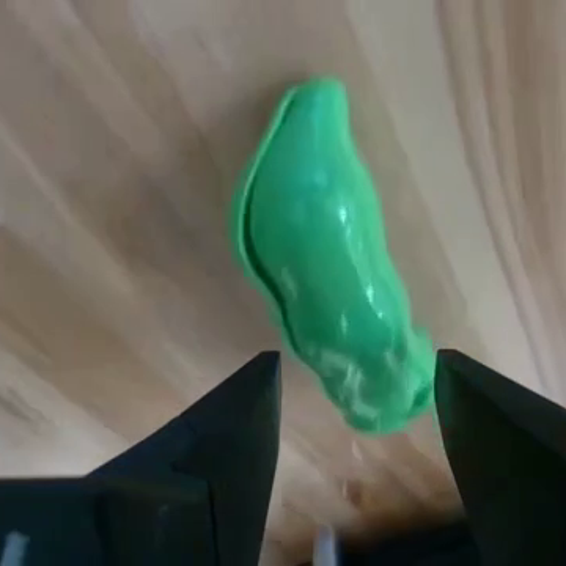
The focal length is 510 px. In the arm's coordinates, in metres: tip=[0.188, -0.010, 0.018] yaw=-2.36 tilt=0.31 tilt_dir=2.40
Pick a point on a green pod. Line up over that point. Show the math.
Green pod: at (304, 220)
Where the gripper would land: (362, 363)
Error right in the image ~ -0.012 m
Error up in the image ~ 0.032 m
Image right, in the arm's axes = (cos(yaw), sin(yaw)) = (cos(-2.36), sin(-2.36)) = (-0.710, -0.704)
Image up, in the arm's axes = (-sin(yaw), cos(yaw)) = (0.704, -0.710)
Move = error right * image right + error up * image up = -0.012 * (-0.710, -0.704) + 0.032 * (0.704, -0.710) = (0.031, -0.014) m
New position = tip + move = (0.188, -0.010) + (0.031, -0.014) = (0.219, -0.024) m
Distance to move = sqrt(0.031**2 + (-0.014)**2) = 0.034 m
Lined up before the move (within 0.02 m)? 0.034 >= 0.02, so no
